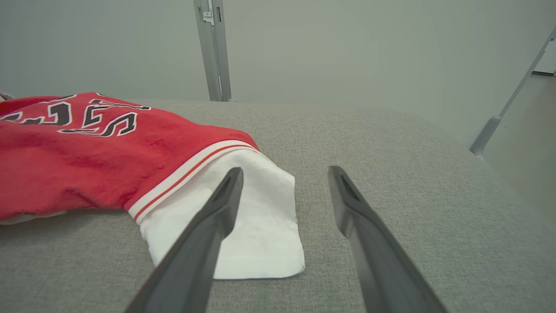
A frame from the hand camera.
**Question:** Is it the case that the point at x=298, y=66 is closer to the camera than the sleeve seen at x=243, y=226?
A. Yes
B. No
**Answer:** B

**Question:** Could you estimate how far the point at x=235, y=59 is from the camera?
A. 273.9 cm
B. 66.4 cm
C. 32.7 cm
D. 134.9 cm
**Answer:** B

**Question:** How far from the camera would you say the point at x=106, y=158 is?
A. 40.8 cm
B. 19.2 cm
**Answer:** B

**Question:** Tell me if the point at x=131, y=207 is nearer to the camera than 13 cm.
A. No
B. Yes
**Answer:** A

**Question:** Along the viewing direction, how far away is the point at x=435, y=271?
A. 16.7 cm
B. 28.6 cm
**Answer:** A

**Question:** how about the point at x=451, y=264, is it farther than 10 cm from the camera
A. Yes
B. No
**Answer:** A

